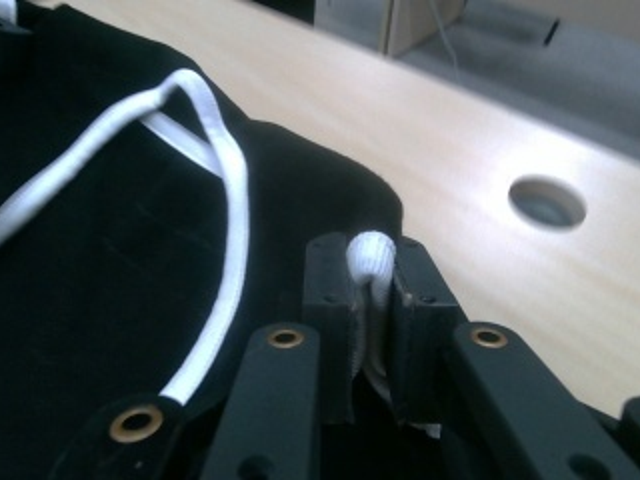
Along the viewing direction, how far away is the spot at pixel (x=335, y=319) (cm)? Return JSON.
=> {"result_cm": 7.8}
Along the viewing direction, how far away is the spot at pixel (x=473, y=237) (cm)? Return JSON.
=> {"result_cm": 27.3}
Along the viewing direction, how far away is the spot at pixel (x=309, y=85) (cm)? Return JSON.
=> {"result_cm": 37.6}
